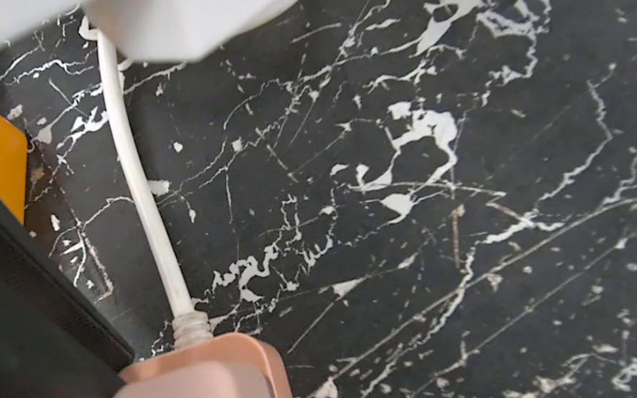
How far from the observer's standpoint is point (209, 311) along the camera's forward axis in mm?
164

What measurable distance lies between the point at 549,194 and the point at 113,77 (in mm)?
165

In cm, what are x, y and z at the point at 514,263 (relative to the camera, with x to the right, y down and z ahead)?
(6.1, 2.0, 16.6)

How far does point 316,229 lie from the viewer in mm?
173

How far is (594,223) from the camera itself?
0.558 ft

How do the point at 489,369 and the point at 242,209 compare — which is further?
the point at 242,209

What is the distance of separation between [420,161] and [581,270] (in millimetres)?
59

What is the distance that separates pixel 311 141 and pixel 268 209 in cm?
3.0

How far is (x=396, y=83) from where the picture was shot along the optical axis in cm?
19.1

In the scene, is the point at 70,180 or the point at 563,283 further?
the point at 70,180

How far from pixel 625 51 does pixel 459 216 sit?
0.08 m

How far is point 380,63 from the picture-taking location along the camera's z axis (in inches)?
7.65

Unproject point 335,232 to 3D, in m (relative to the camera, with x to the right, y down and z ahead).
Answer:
(0.005, 0.012, 0.172)

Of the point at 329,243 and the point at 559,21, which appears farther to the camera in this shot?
the point at 559,21

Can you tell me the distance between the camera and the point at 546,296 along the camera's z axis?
0.16 metres

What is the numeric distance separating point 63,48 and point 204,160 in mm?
90

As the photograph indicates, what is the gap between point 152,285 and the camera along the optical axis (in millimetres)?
168

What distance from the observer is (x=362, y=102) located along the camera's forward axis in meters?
0.19

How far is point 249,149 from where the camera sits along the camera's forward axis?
185 mm

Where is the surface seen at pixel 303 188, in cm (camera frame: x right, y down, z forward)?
(-0.7, -0.3, 17.8)

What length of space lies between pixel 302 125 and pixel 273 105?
1.4 centimetres
